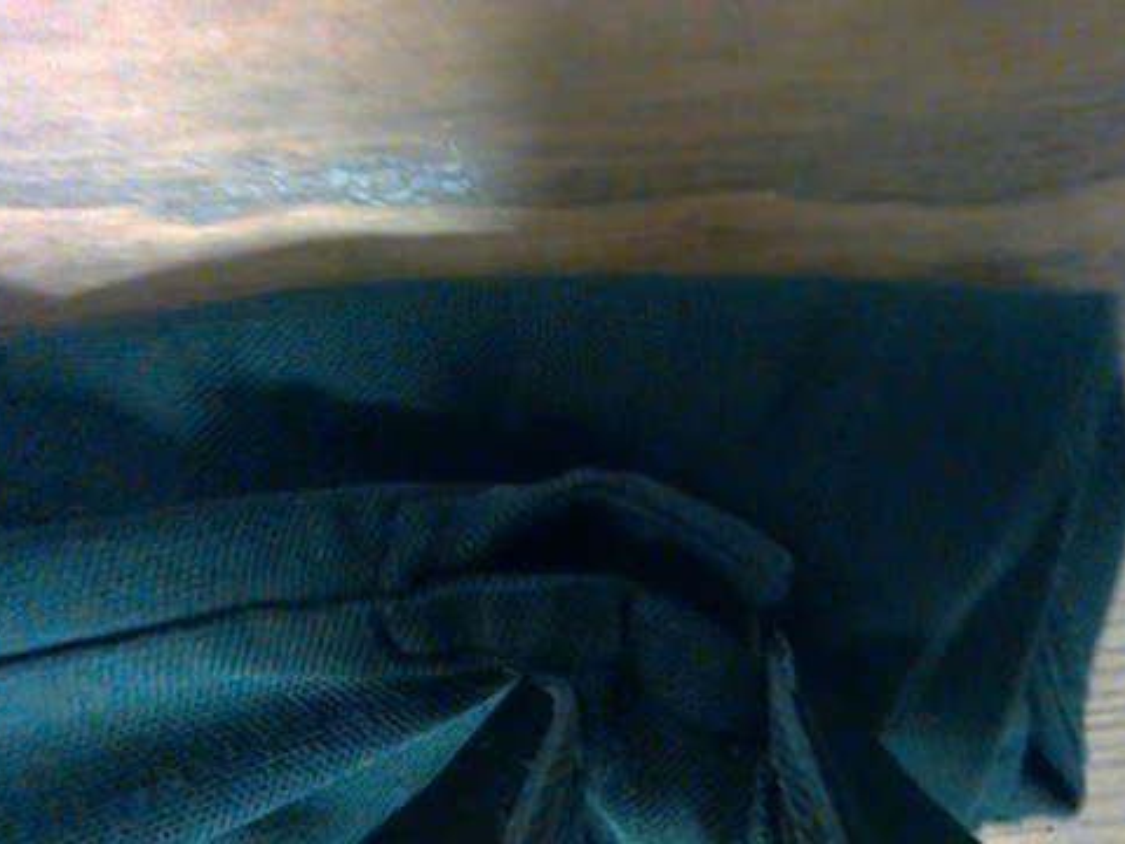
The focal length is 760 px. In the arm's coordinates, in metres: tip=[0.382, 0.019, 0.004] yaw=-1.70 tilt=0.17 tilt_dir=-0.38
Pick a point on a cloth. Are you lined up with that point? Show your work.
Cloth: at (516, 470)
Where the gripper would land: (673, 697)
Error right in the picture ≈ -0.020 m
Error up in the picture ≈ 0.027 m
Picture right, in the arm's axes = (cos(yaw), sin(yaw)) = (cos(-1.70), sin(-1.70)) = (-0.129, -0.992)
Picture up, in the arm's axes = (-sin(yaw), cos(yaw)) = (0.992, -0.129)
Move = error right · picture right + error up · picture up = -0.020 · (-0.129, -0.992) + 0.027 · (0.992, -0.129) = (0.029, 0.016) m
Target = tip + move = (0.382, 0.019) + (0.029, 0.016) = (0.411, 0.035) m
Length of the move = √(0.029² + 0.016²) = 0.033 m
Lined up (within 0.02 m)? 0.033 ≥ 0.02, so no
